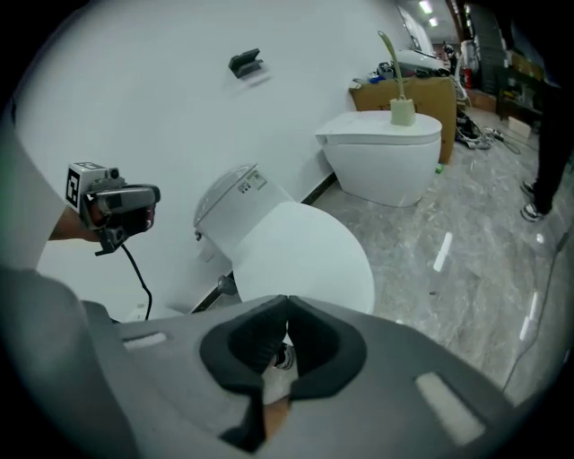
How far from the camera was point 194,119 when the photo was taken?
50.2cm

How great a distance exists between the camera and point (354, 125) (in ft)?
1.93

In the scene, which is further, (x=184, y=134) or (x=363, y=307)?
(x=184, y=134)

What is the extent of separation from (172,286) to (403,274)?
1464 millimetres

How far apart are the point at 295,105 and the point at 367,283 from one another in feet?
3.45

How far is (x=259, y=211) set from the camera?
1.900 ft

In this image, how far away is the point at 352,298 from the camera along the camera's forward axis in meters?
0.24

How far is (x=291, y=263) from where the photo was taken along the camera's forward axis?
34.5 centimetres

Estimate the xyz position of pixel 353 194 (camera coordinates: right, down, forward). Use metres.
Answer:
(0.507, -0.254, 0.965)

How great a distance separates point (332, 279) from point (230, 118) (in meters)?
0.88

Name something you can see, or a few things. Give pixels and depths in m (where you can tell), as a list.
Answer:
- toilet brush (404, 113)
- lid (305, 251): 0.346 m

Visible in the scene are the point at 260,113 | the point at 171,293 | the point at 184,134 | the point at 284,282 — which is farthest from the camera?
the point at 171,293

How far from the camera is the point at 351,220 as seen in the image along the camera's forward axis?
2.795 feet

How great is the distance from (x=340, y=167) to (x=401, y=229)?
1.792 ft

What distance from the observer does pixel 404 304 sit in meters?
0.43

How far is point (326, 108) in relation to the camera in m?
0.82

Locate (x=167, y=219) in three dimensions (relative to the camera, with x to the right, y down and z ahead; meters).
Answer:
(-0.704, -0.051, 0.633)

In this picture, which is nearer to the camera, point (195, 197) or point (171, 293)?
point (195, 197)
